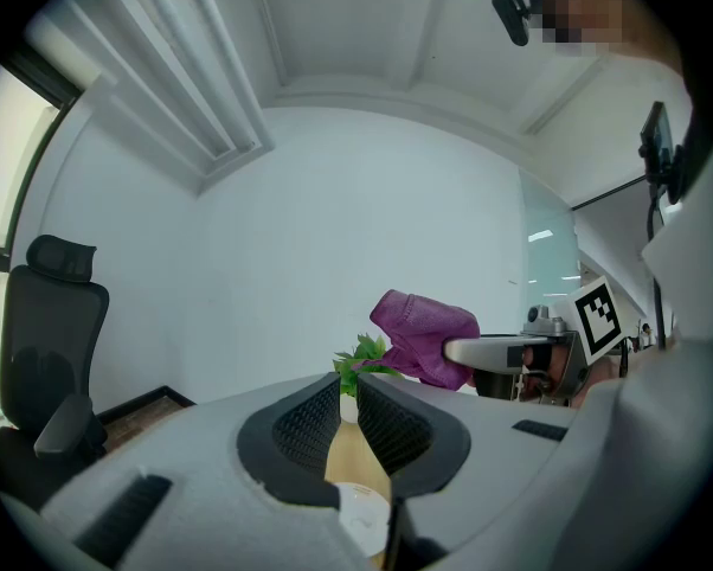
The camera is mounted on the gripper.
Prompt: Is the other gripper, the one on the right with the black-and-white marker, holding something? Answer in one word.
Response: Yes

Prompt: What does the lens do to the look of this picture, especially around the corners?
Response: It gives a wide fisheye view, with curved lines and dark corners.

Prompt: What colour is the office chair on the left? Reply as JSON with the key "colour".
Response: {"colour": "black"}

Prompt: what is distance between the spot at [423, 191] and the cloth at [425, 337]
Report lengths in mm.
Response: 1158 millimeters.

Prompt: What's the camera depth reading for the cloth at [425, 337] (mm)?
Response: 160 millimeters.

